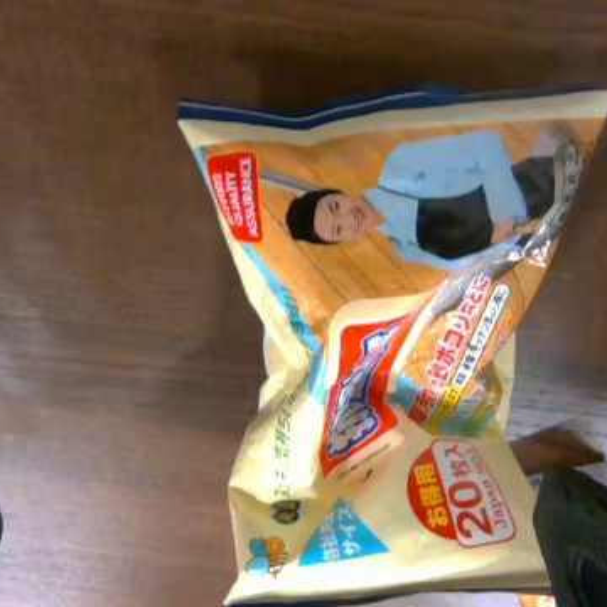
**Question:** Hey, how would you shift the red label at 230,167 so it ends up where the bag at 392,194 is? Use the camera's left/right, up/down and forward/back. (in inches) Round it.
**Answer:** 2 in right, 0 in down, 0 in back.

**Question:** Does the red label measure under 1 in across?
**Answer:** Yes.

